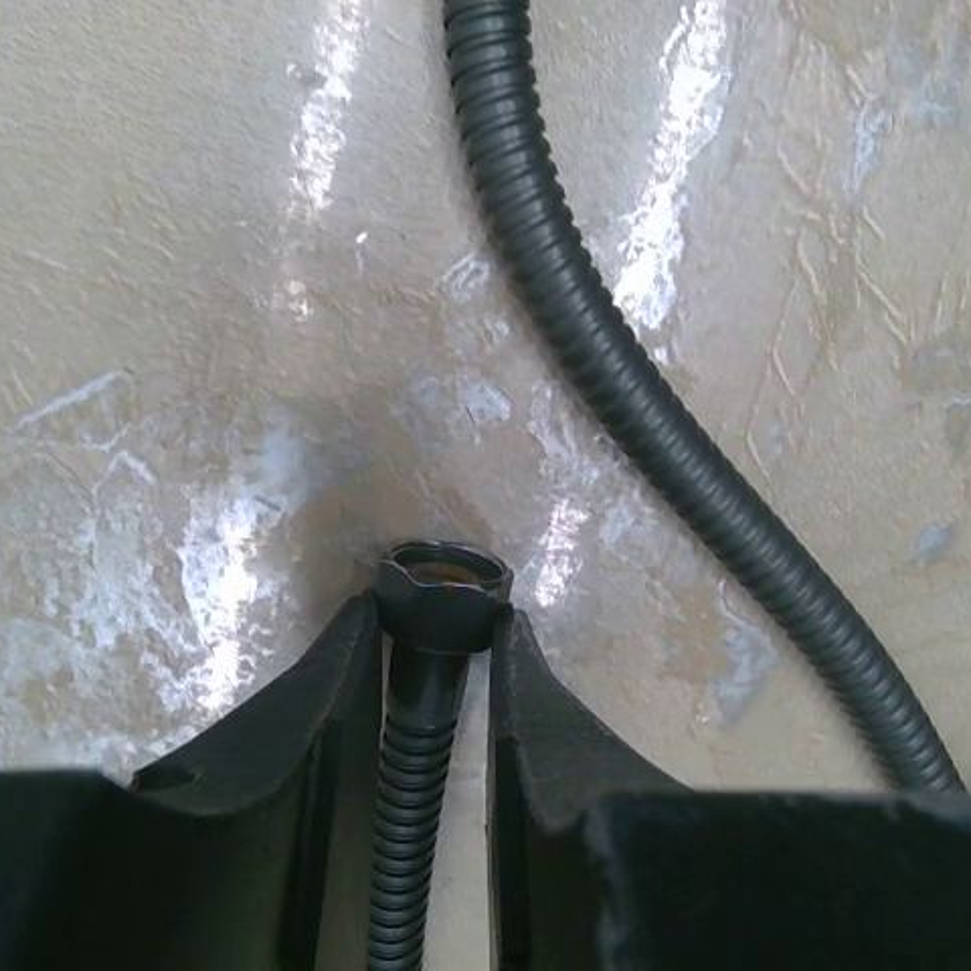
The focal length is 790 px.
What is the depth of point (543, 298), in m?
0.130
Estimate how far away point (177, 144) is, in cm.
12.8
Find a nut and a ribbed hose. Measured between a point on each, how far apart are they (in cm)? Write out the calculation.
Nut: pixel (442, 591), depth ≈ 13.0 cm
Ribbed hose: pixel (613, 373), depth ≈ 13.3 cm
Offset across the image ≈ 4.6 cm
Depth offset = 13.3 - 13.0 = 0.3 cm
Distance = √(offset across the image² + depth offset²) = √(4.6² + 0.3²) = 4.6 cm
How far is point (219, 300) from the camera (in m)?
0.135
